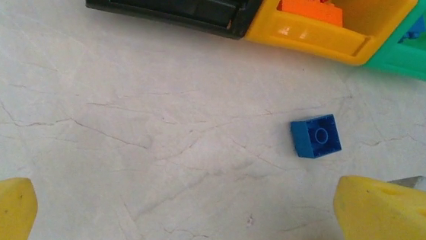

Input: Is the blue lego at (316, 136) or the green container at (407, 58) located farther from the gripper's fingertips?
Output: The green container
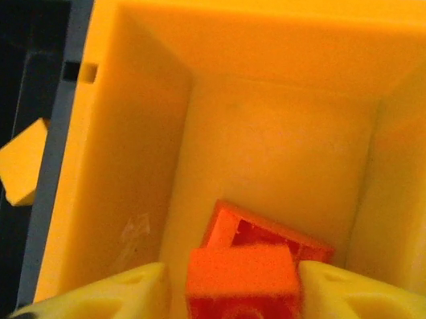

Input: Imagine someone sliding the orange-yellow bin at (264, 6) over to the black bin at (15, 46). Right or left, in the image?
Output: Left
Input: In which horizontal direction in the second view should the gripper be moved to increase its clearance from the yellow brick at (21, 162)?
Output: Right
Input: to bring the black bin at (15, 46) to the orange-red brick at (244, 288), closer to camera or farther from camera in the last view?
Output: Closer
